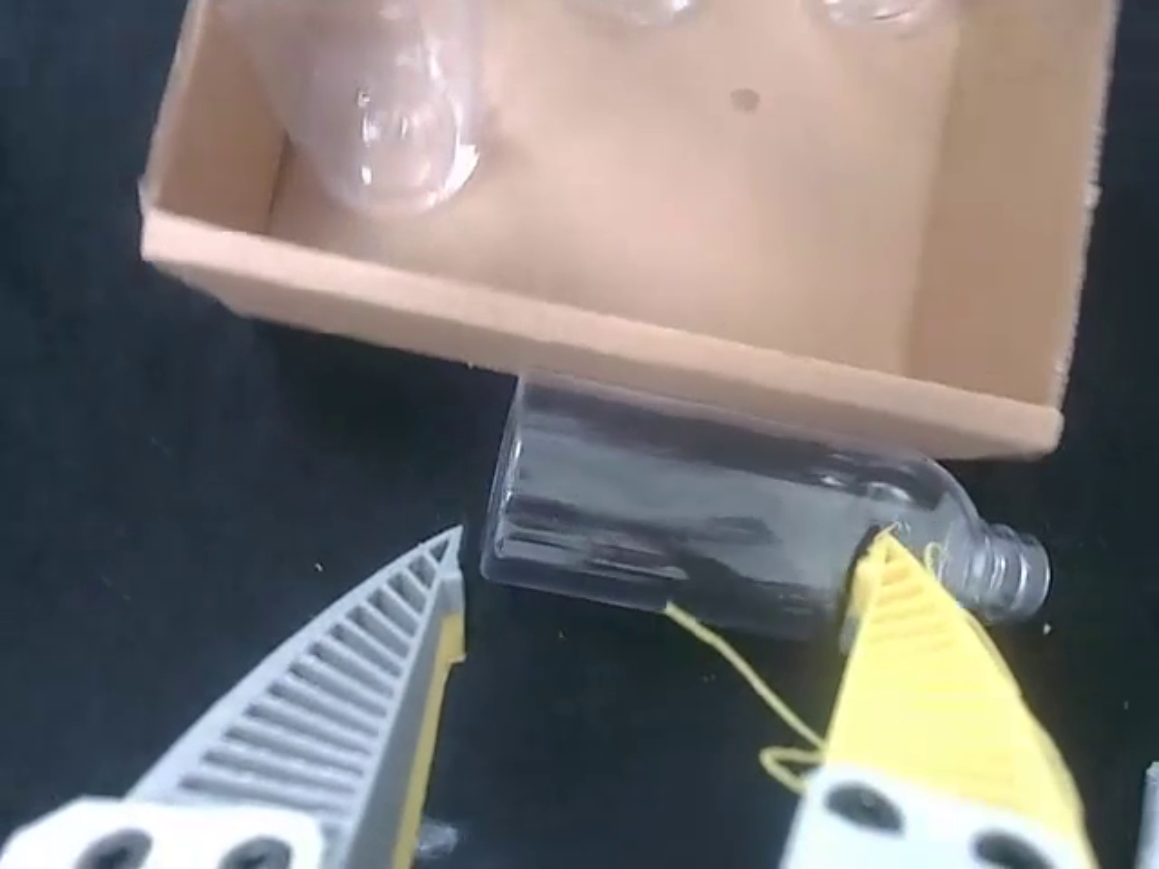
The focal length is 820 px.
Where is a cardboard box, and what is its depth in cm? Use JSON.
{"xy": [846, 254], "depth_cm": 19.2}
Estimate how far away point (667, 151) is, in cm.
19.0
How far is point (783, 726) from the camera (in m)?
0.186
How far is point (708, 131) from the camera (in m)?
0.191
